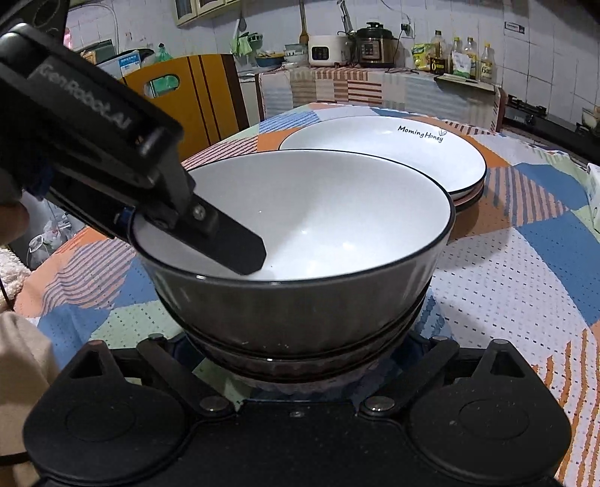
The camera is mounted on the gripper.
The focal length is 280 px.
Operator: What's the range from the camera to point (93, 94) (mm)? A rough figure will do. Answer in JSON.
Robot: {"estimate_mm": 46}
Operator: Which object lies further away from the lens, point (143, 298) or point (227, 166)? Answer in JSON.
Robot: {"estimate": "point (143, 298)"}
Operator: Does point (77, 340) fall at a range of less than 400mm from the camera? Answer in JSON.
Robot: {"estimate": true}
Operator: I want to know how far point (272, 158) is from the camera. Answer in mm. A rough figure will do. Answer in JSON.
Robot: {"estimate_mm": 138}
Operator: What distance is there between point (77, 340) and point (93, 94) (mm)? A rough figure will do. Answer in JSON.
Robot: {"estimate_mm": 208}
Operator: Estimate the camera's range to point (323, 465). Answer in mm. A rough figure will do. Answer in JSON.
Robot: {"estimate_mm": 41}
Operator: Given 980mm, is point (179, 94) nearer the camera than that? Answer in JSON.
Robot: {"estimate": true}
